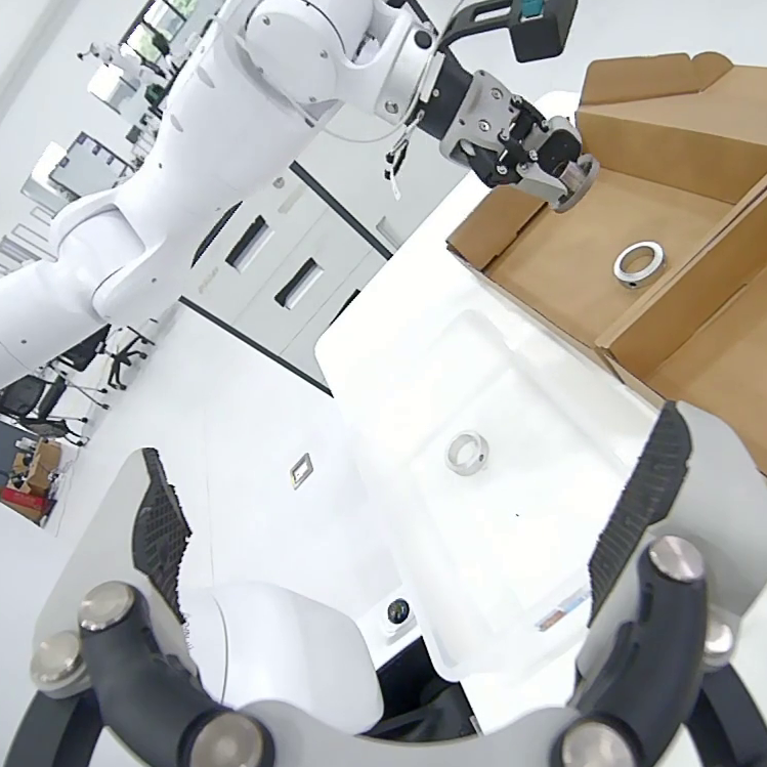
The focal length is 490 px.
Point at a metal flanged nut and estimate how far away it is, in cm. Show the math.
Position in the image: (632, 280)
Edge pixels: (616, 278), (660, 247)
Span in the image = √((660 − 616)² + (278 − 247)²) = 54 px
Actual span ≈ 5.6 cm
Distance = focal length × actual span ÷ span in the image = 490 × 5.6 ÷ 54 = 50.8 cm
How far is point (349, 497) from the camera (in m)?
1.82
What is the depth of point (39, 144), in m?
4.86
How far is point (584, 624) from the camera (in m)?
0.39
